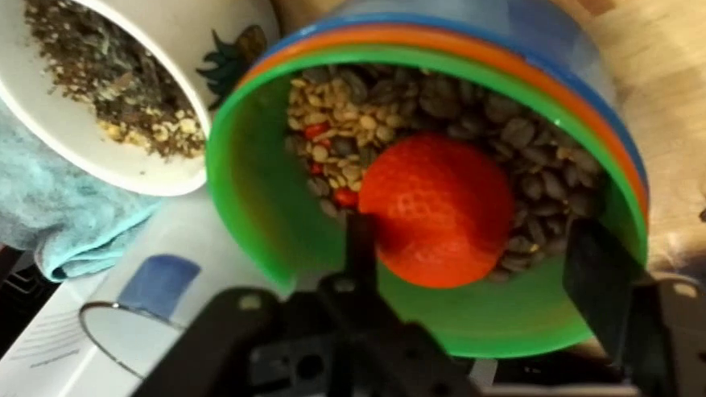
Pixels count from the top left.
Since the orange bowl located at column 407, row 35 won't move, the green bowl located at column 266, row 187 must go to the right in the image to meet it.
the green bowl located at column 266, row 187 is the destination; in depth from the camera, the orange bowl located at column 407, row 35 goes farther
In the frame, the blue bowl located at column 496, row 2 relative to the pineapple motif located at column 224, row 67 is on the right.
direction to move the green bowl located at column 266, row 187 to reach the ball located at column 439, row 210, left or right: right
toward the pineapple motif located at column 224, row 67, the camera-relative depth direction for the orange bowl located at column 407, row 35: farther
